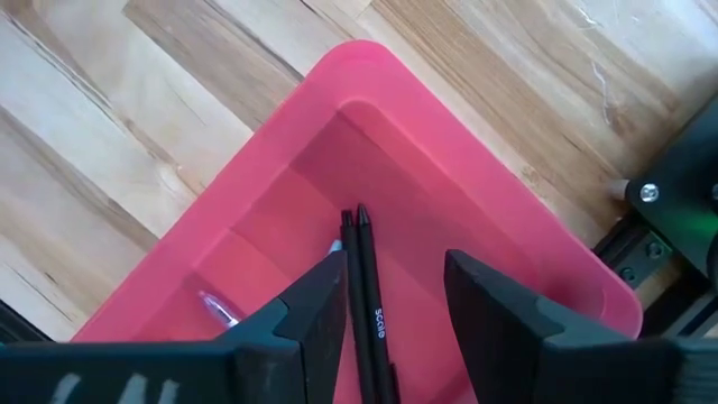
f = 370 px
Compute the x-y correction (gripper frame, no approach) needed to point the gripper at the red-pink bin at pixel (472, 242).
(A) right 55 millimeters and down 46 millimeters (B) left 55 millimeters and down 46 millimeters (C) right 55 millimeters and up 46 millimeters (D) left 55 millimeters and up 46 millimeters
(A)

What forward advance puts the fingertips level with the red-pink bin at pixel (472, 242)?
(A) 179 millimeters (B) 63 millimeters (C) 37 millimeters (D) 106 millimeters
(D)

